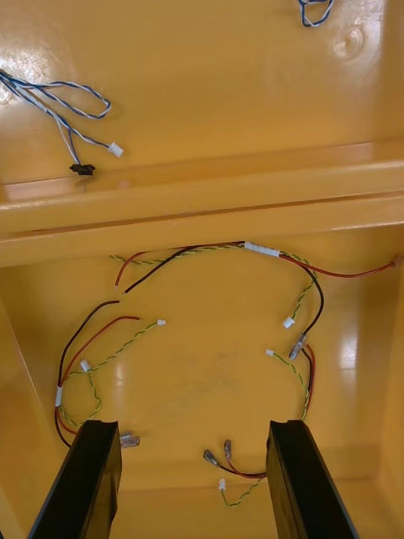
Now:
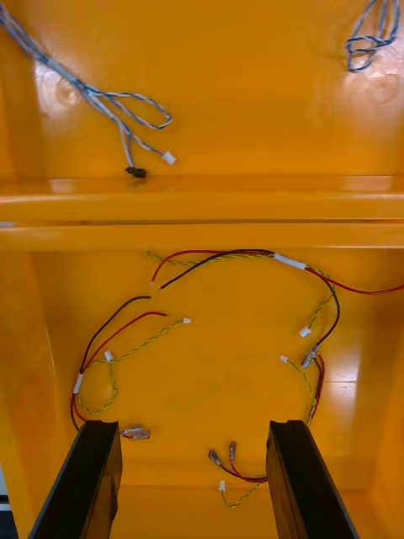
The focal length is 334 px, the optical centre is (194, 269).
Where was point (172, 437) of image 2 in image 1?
[163, 441]
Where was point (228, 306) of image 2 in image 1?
[203, 302]
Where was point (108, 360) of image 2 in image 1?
[86, 370]
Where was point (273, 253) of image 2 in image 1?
[243, 243]
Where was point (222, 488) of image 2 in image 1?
[222, 487]
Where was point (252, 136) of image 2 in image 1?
[204, 115]
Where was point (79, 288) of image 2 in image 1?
[43, 299]
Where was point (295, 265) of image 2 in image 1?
[269, 253]
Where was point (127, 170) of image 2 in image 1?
[72, 168]
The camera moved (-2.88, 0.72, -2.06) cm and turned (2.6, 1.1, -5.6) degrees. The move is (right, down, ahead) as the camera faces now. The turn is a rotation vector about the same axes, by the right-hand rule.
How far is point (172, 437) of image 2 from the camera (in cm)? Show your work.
In image 1: (163, 441)
Lens distortion: small
Without the rotation = (163, 441) rotated by (-2.6, -1.1, 5.6) degrees = (138, 457)
Shift in x = 138 - 172 = -34 px
Pixels from centre = 138 - 194 = -56 px
Depth = (focal length * move right - pixels from centre * move ahead) / shift = (334 * (-2.88) - (-56) * (-2.06)) / (-34) = (-961.92 - 115.36) / (-34) = -1077.28 / (-34) = 31.7 cm
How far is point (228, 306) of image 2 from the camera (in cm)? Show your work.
In image 1: (203, 302)
Lens distortion: small
Without the rotation = (203, 302) rotated by (-2.6, -1.1, 5.6) degrees = (193, 318)
Shift in x = 193 - 228 = -35 px
Pixels from centre = 193 - 194 = -1 px
Depth = (focal length * move right - pixels from centre * move ahead) / shift = (334 * (-2.88) - (-1) * (-2.06)) / (-35) = (-961.92 - 2.06) / (-35) = -963.98 / (-35) = 27.5 cm
